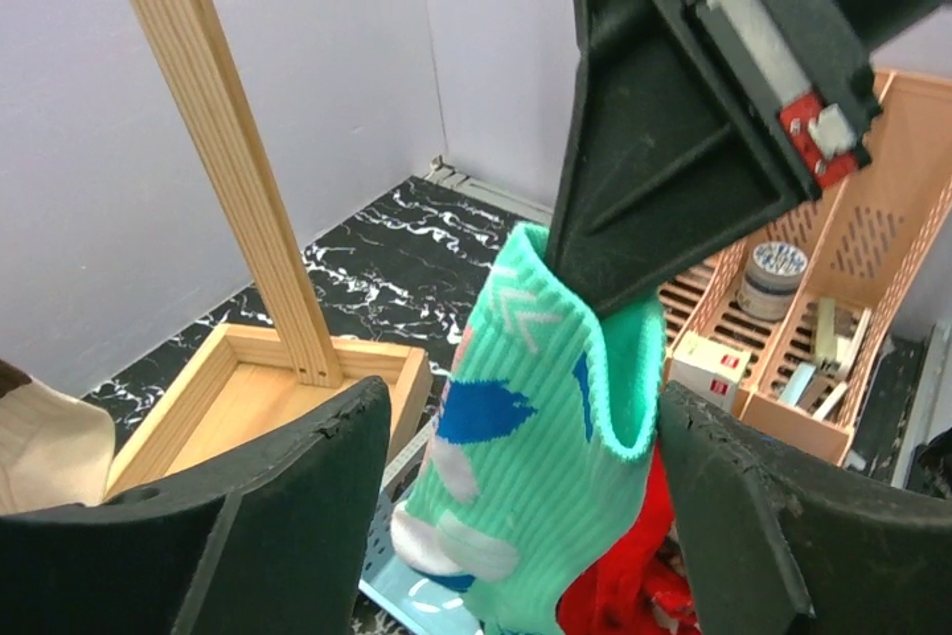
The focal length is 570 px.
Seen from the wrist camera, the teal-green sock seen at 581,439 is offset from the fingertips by 0.7 inches right.
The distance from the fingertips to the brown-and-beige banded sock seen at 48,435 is 10.8 inches.
